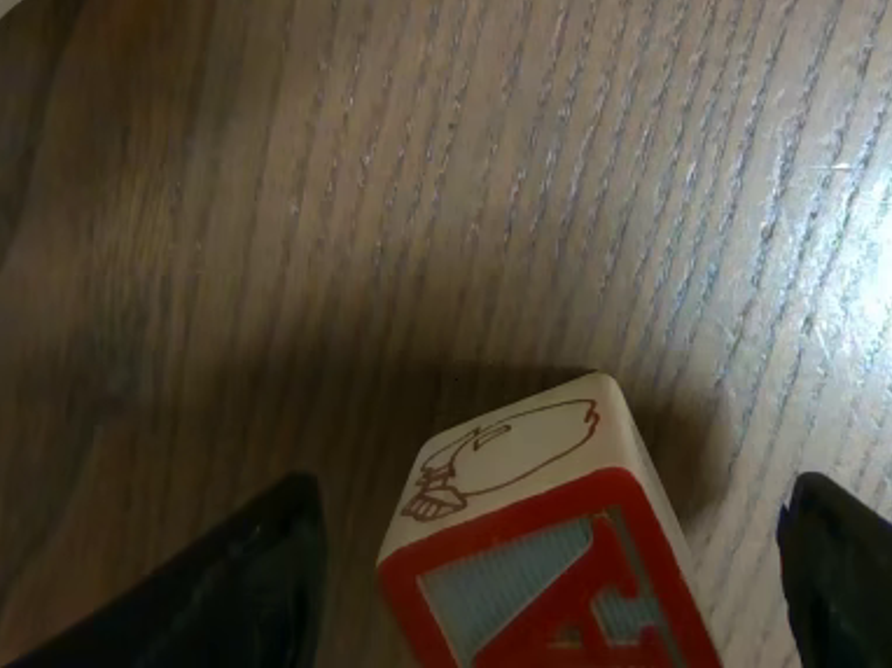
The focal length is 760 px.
The block seen at <533, 550> lies roughly 1.8 cm from the fingertips.
